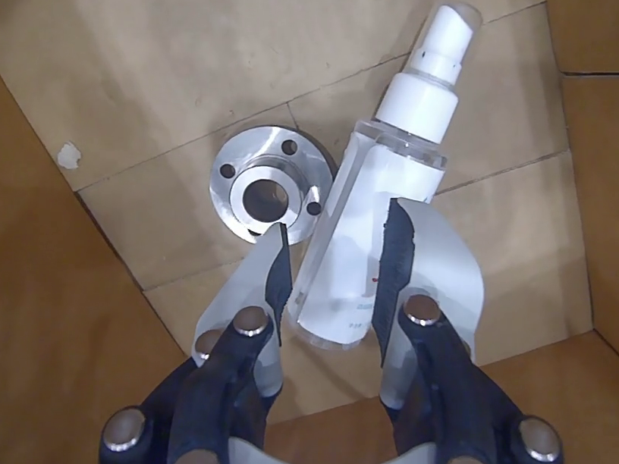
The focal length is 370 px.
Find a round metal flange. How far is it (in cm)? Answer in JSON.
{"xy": [268, 191], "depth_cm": 15.3}
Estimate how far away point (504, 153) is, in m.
0.163
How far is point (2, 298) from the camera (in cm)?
12.5
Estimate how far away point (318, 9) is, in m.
0.139
